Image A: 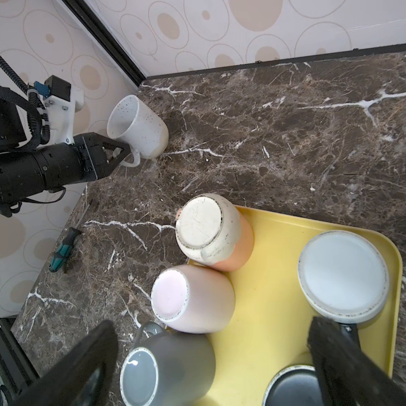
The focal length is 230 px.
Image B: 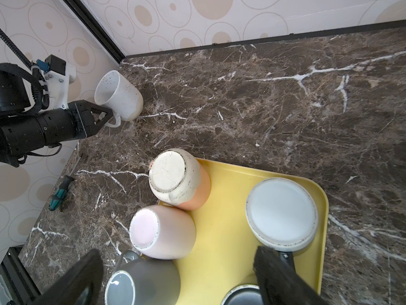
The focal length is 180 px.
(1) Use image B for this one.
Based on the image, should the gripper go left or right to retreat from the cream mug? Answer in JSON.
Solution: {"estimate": "right"}
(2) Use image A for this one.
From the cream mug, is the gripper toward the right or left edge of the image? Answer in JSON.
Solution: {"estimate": "right"}
